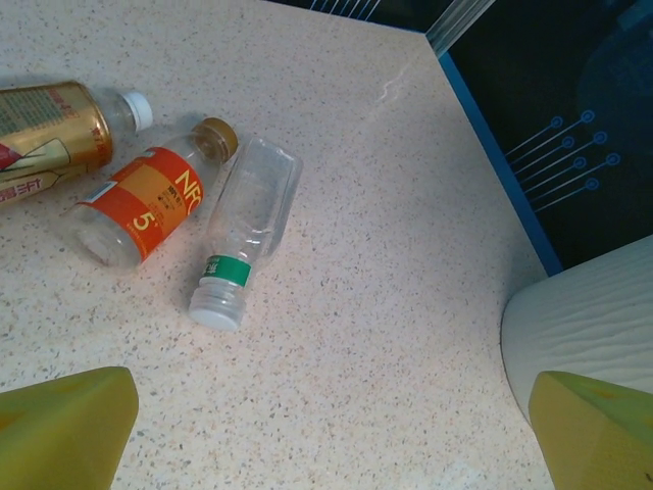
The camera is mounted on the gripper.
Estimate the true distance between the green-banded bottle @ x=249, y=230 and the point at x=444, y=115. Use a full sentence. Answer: A straight line from the green-banded bottle @ x=249, y=230 to the point at x=444, y=115 would be 17.4 in long.
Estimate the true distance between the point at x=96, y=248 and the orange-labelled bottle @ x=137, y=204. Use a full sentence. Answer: A straight line from the point at x=96, y=248 to the orange-labelled bottle @ x=137, y=204 would be 2.2 in long.
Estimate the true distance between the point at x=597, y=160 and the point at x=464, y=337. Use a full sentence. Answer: A straight line from the point at x=597, y=160 to the point at x=464, y=337 would be 14.1 in long.
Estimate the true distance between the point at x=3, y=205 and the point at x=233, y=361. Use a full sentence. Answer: A straight line from the point at x=3, y=205 to the point at x=233, y=361 would be 7.7 in long.
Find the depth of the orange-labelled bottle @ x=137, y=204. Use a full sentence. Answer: The depth of the orange-labelled bottle @ x=137, y=204 is 10.5 in.
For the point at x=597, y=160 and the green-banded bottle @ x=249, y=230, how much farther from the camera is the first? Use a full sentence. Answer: The additional distance from the camera to the point at x=597, y=160, beyond the green-banded bottle @ x=249, y=230, is 10.6 in.
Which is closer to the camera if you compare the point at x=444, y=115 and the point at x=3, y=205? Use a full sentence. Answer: In this photo, of the point at x=444, y=115 and the point at x=3, y=205, the one closer to the camera is the point at x=3, y=205.
